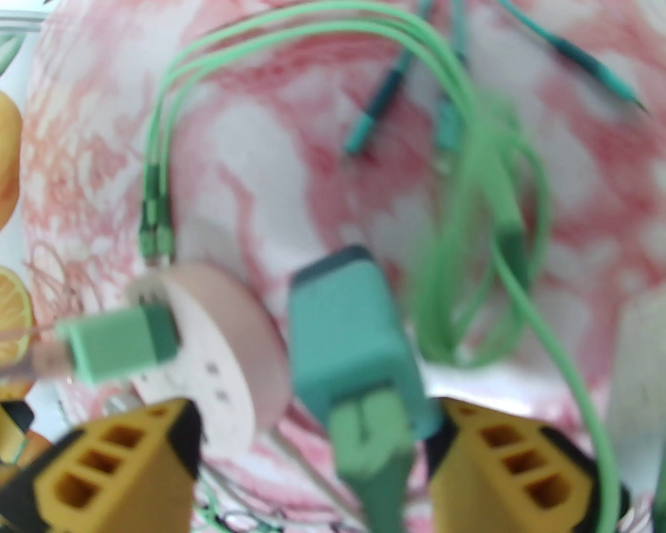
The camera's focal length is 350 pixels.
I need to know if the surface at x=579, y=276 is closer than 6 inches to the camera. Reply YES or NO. YES.
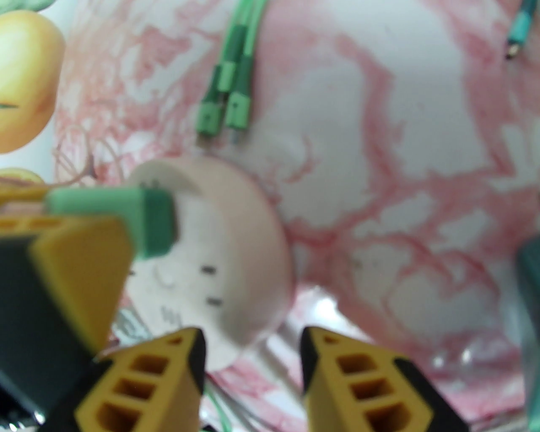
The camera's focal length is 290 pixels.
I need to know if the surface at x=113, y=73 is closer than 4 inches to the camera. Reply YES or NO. NO.
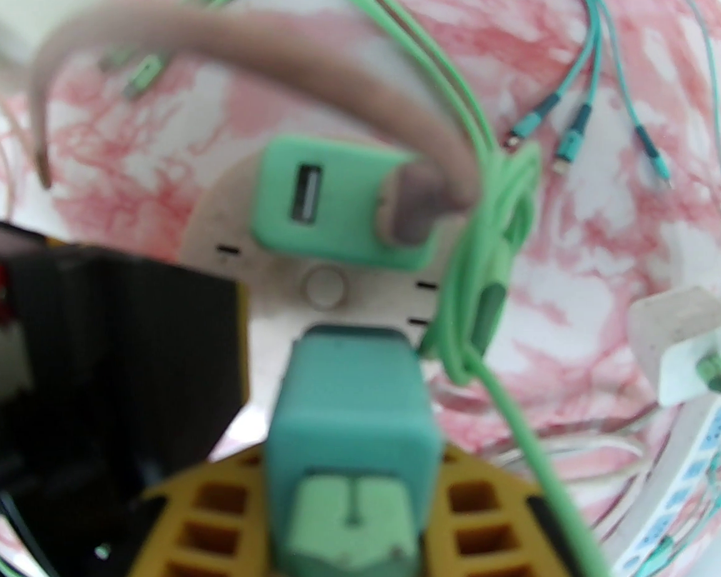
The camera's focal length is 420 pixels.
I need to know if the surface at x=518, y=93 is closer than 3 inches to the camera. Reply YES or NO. NO.
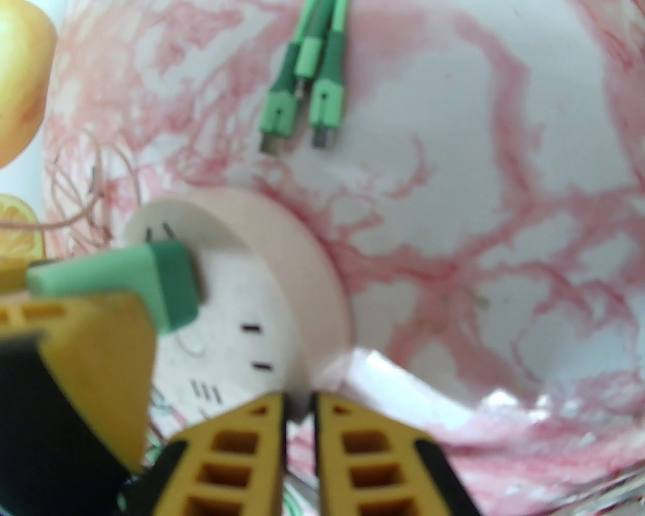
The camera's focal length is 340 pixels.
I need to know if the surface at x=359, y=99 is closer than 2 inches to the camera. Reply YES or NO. NO.
